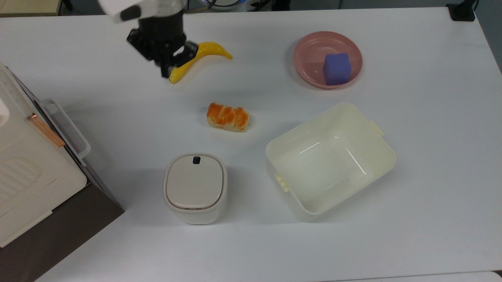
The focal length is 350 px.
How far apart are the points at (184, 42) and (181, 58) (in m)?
0.04
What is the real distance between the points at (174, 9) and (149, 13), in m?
0.04
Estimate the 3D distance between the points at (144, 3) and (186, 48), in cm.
13.5
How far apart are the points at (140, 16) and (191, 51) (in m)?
0.13
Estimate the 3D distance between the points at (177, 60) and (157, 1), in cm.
15.2
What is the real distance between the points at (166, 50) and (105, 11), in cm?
13.6
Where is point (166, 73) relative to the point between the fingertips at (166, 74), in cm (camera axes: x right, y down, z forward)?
0.6, 0.2, -2.1
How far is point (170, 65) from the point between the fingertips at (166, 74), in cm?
4.0
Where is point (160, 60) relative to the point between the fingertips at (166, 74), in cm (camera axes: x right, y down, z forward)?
0.2, -1.6, -5.0
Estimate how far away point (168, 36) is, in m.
0.57
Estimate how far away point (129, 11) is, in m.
0.50
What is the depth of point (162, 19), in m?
0.54
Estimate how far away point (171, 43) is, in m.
0.61
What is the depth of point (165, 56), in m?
0.63
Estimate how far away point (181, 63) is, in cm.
64.7
